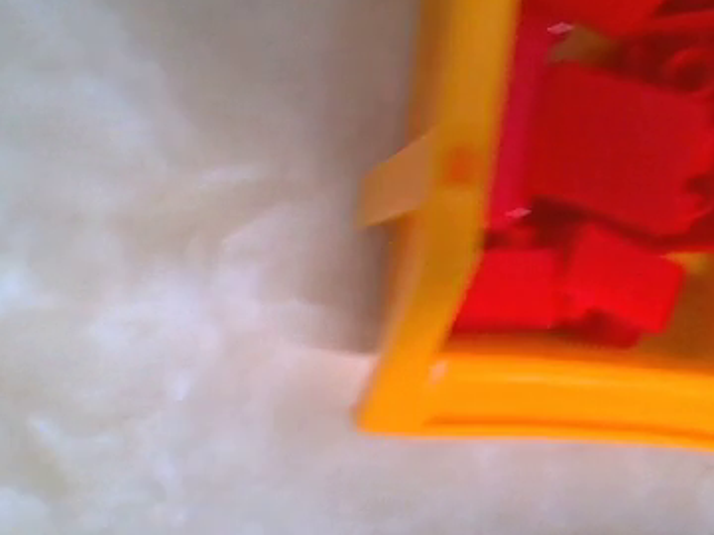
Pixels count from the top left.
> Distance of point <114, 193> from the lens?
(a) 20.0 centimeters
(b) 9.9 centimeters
a
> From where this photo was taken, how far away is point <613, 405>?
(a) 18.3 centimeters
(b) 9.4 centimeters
a
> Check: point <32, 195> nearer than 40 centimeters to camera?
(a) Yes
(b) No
a
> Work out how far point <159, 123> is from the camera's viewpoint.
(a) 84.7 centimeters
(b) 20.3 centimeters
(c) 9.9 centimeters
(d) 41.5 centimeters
b
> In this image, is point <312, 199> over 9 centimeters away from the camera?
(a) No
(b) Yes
b
